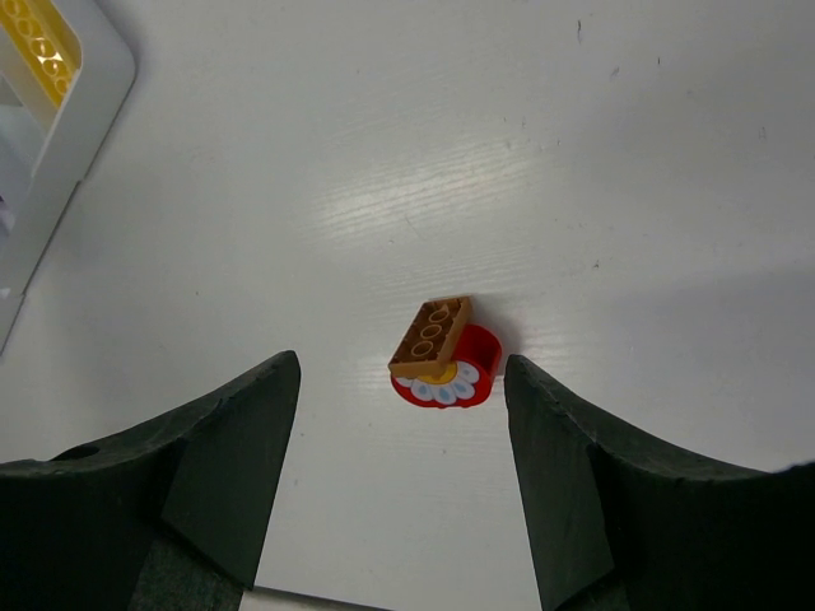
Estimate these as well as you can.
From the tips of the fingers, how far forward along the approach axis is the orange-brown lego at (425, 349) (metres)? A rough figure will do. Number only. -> 0.08
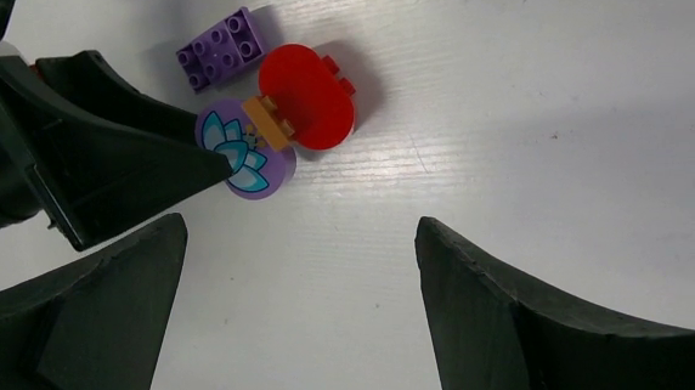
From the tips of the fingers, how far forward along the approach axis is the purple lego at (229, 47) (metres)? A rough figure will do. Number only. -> 0.16
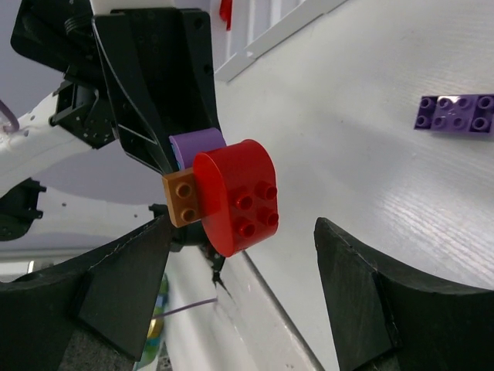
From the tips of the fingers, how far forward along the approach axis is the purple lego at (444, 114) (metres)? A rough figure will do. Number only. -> 0.13
